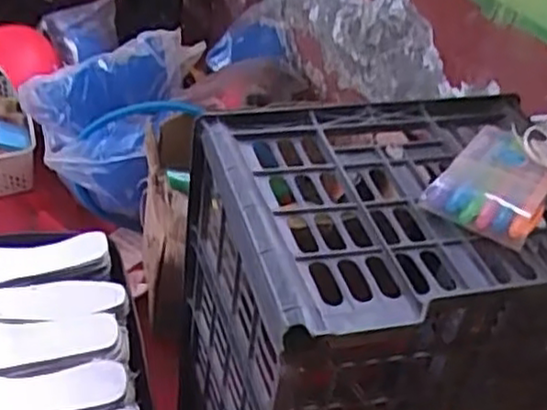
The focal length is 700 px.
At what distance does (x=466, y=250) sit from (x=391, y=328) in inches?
4.65

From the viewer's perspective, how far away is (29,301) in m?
0.833

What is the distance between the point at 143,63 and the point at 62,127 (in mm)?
179

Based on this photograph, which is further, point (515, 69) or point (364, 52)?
point (364, 52)

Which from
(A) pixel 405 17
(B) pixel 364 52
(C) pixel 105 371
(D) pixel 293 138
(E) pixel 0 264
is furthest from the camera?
(B) pixel 364 52

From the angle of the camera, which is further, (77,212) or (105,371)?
(77,212)

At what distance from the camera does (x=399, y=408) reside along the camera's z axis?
576 mm

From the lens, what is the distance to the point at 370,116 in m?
0.676

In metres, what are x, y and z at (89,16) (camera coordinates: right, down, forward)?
(-0.381, -0.388, 1.466)

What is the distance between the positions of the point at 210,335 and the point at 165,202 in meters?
0.224

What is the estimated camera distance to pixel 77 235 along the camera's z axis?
2.988ft

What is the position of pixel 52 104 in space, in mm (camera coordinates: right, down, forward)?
(-357, -162, 1130)

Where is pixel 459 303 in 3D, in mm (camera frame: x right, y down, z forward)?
(132, 71, 510)

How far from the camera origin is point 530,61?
83.0cm

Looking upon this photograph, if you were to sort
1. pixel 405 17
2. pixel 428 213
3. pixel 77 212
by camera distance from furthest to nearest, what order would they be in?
1. pixel 77 212
2. pixel 405 17
3. pixel 428 213

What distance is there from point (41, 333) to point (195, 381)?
19.0 centimetres

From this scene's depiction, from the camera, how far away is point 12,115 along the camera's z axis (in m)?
1.457

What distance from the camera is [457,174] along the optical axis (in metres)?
0.594

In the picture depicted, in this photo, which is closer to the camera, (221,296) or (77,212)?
(221,296)

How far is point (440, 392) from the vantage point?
582 millimetres

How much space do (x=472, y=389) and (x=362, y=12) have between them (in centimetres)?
69.3

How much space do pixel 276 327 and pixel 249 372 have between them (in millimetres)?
137

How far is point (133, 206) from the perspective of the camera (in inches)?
46.27
